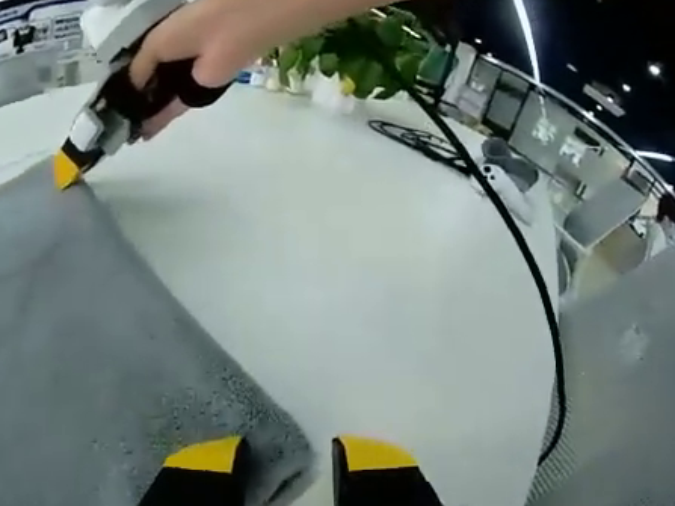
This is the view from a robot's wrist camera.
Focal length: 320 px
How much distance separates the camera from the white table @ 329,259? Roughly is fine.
about 0.23 m

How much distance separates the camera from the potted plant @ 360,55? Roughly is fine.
about 0.58 m

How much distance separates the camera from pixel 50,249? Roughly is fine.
about 0.15 m

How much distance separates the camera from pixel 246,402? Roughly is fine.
about 0.13 m

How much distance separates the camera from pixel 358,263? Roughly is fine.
about 0.24 m

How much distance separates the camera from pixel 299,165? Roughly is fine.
about 0.36 m

